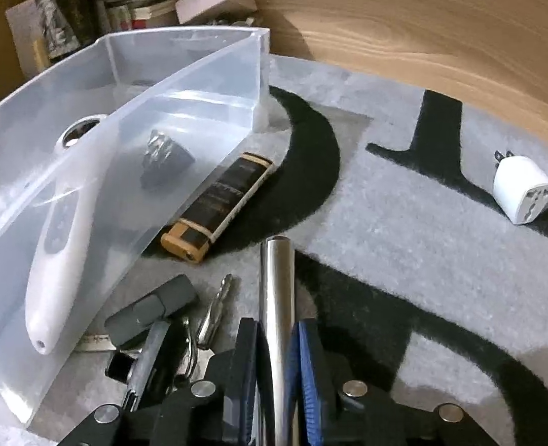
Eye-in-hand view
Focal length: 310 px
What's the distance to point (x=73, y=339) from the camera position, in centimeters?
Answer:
11.5 centimeters.
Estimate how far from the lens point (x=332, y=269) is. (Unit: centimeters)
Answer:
It's 14.6 centimeters away.
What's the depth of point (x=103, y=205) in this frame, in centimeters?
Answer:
That's 11.4 centimeters.
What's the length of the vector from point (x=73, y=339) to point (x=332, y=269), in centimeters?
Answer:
Roughly 12.7 centimeters.
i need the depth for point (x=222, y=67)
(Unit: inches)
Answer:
6.2 inches or so.
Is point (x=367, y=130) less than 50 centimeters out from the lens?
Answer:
Yes
